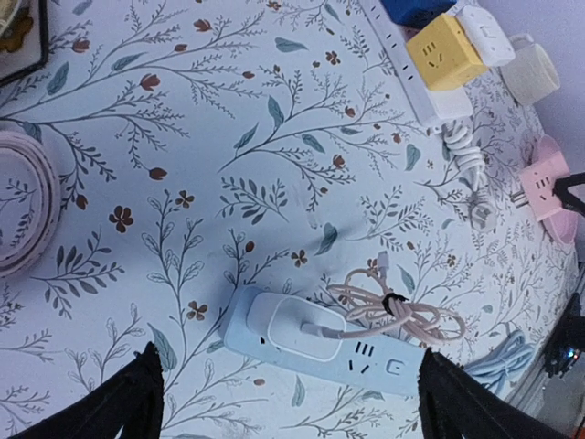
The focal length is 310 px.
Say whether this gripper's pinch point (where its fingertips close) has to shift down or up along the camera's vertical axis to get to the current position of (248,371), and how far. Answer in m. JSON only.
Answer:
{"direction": "down", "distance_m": 0.058}

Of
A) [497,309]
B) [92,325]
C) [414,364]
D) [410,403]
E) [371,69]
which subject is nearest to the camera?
[92,325]

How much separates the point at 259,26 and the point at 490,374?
46.6 cm

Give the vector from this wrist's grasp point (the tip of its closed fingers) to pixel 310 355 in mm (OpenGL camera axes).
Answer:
(10, -19, -54)

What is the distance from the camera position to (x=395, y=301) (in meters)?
0.167

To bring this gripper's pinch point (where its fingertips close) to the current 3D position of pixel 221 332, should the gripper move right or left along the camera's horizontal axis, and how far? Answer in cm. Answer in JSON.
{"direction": "left", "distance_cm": 4.7}

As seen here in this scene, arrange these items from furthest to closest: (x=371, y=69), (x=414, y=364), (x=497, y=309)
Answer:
(x=497, y=309) → (x=371, y=69) → (x=414, y=364)

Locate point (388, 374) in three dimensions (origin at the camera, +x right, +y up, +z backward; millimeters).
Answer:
(75, -122, -211)

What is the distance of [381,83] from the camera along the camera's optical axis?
0.967 feet

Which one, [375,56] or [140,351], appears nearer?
[140,351]

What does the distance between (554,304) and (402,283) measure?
1.300 feet

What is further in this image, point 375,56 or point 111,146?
point 375,56

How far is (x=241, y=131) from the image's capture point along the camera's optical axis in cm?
22.8

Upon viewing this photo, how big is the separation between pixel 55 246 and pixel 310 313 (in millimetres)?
168

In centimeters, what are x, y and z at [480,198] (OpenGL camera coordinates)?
(21.9, 2.0, -31.3)

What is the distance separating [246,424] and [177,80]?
26.3cm

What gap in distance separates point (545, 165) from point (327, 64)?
258 millimetres

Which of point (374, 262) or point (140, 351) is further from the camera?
point (374, 262)

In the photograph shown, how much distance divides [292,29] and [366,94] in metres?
0.096

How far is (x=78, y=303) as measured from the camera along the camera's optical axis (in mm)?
166

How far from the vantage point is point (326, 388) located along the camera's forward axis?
22.0cm

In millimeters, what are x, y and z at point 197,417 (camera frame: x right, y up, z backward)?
(-64, -141, -181)

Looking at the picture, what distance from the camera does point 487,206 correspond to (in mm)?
300

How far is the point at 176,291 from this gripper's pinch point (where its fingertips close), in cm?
12.4

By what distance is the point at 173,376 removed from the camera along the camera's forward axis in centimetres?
18.1

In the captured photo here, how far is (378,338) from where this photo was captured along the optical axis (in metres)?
0.213

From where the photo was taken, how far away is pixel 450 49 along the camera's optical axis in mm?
237
